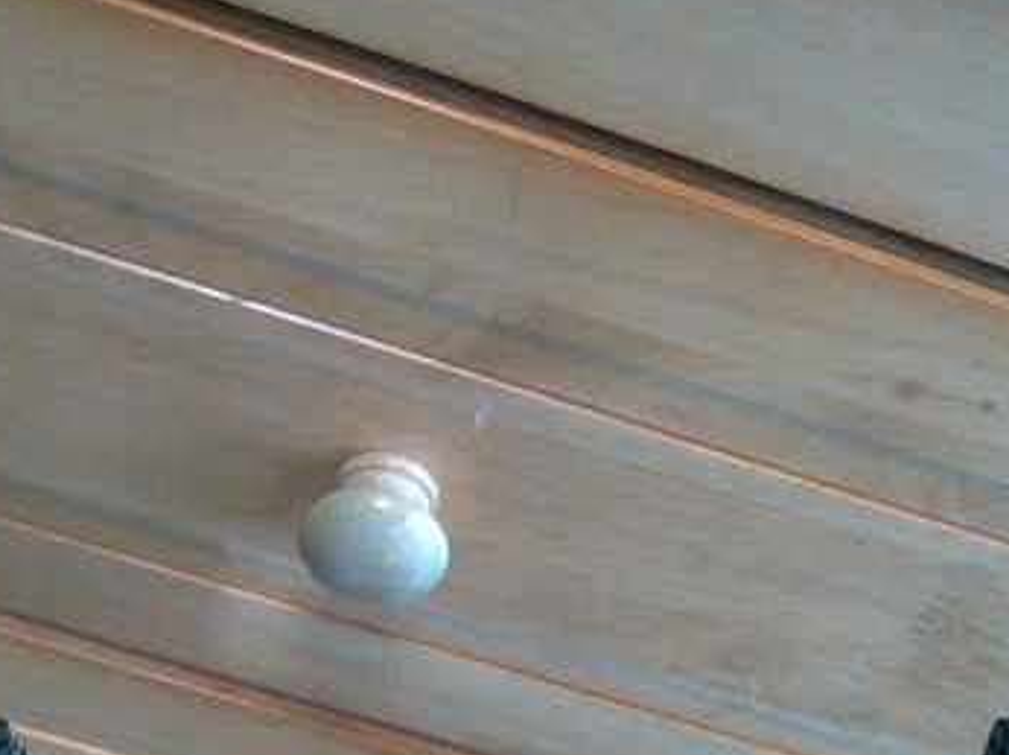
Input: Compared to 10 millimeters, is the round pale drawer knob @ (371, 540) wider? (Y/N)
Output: Y
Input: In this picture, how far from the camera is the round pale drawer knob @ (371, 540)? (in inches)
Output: 7.4 inches or so.
